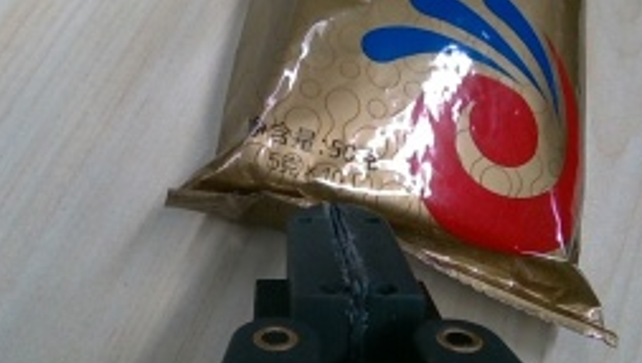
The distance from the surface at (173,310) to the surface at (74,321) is 20 millimetres.
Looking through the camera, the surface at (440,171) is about 112 millimetres away.
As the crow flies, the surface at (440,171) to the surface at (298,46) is 38 millimetres.
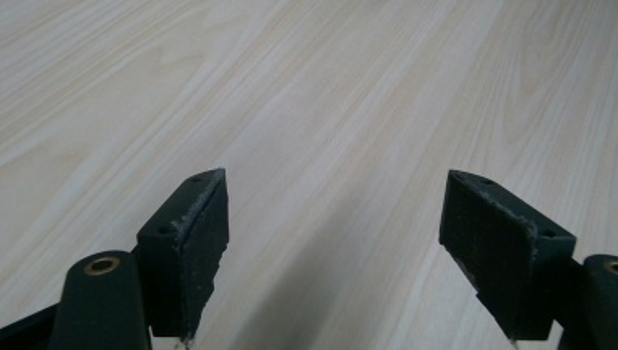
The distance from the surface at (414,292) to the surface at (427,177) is 57 millimetres.
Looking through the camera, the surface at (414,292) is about 149 millimetres away.
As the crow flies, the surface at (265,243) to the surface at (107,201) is 71 millimetres.
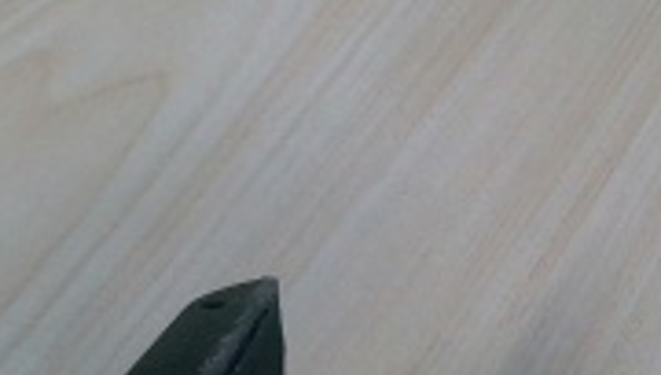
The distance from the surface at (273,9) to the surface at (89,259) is 69 millimetres.
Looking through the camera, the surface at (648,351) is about 145 millimetres away.
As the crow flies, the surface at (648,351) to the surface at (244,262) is 79 millimetres.
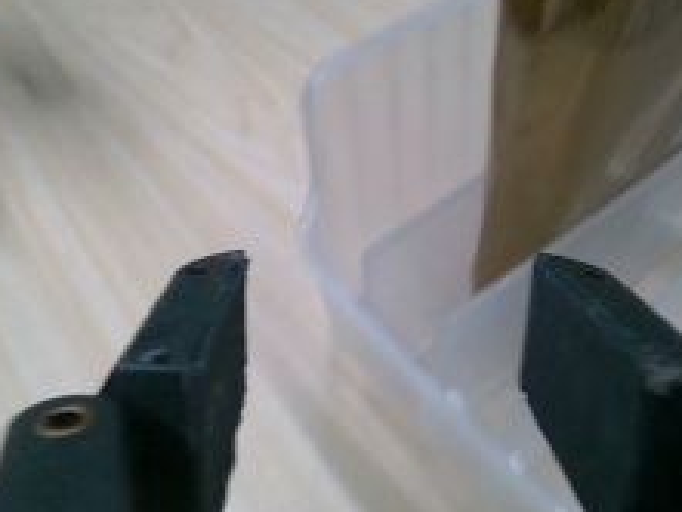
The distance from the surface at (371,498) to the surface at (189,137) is 180 millimetres.
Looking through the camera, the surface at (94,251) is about 262 millimetres away.
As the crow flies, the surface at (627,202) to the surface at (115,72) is 257 millimetres.
